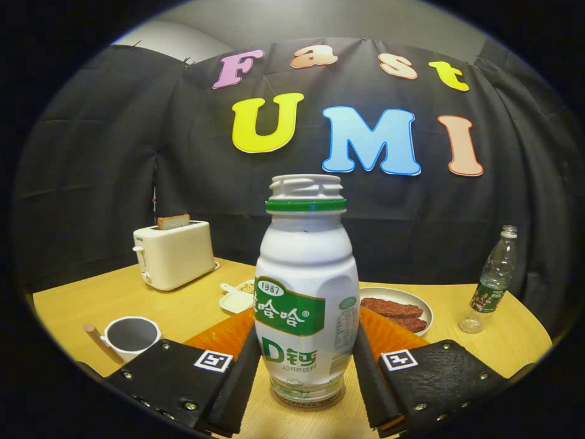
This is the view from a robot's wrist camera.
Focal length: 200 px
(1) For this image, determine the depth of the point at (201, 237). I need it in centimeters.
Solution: 54.3 cm
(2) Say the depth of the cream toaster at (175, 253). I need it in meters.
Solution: 0.444 m
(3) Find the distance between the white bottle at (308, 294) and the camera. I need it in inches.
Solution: 3.0 in
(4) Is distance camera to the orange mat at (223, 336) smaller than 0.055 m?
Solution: no
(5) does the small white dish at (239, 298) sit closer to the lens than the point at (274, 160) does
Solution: yes
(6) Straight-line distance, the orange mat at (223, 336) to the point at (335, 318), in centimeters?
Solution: 6.3 cm
